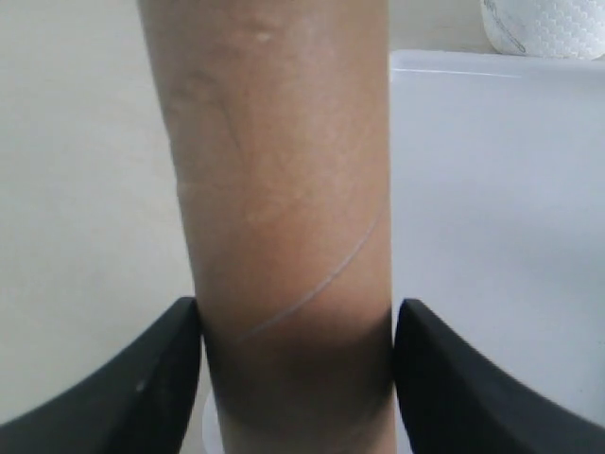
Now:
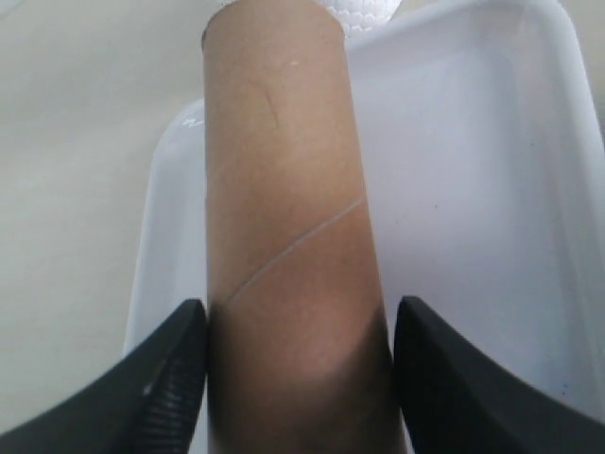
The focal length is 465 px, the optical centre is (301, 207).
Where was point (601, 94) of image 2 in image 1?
out of view
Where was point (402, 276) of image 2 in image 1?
[543, 246]
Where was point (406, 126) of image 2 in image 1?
[585, 143]
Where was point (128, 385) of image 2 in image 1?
on the gripper
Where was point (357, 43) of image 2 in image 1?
[569, 64]
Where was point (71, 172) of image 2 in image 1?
hidden
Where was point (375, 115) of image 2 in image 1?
[561, 125]
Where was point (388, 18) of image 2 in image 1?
[598, 54]
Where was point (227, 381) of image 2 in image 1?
on the gripper
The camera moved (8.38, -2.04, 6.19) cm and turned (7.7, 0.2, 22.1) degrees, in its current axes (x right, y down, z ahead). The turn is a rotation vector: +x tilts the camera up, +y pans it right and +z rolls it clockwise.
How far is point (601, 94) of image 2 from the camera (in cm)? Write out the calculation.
Match in image 1: out of view, so can't triangulate
Estimated depth ≈ 14.3 cm
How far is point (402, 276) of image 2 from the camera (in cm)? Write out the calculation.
Match in image 1: (543, 246)
Lens distortion: small
Without the rotation = (543, 246) rotated by (-7.7, -0.2, -22.1) degrees = (551, 213)
Parallax in x = 551 - 402 = 149 px
Pixels from centre = 551 - 301 = 250 px
Depth = (focal length * move right - pixels from centre * move ahead) / parallax = (465 * 8.38 - 250 * 6.19) / 149 = (3896.7 - 1547.5) / 149 = 2349.2 / 149 = 15.8 cm
